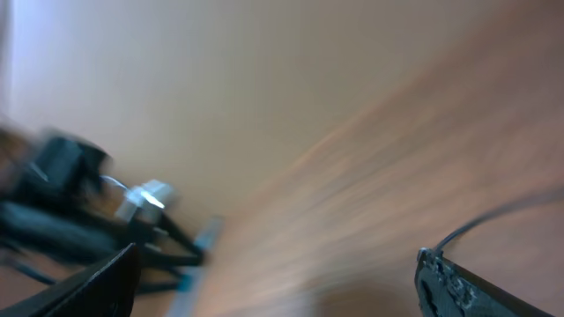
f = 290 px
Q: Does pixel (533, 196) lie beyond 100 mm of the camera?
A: Yes
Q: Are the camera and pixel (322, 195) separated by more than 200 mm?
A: Yes
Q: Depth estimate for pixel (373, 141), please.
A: 495 mm
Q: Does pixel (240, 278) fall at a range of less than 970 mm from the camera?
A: Yes
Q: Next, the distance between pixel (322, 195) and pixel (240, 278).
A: 230 mm
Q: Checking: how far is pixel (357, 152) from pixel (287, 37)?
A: 266 mm
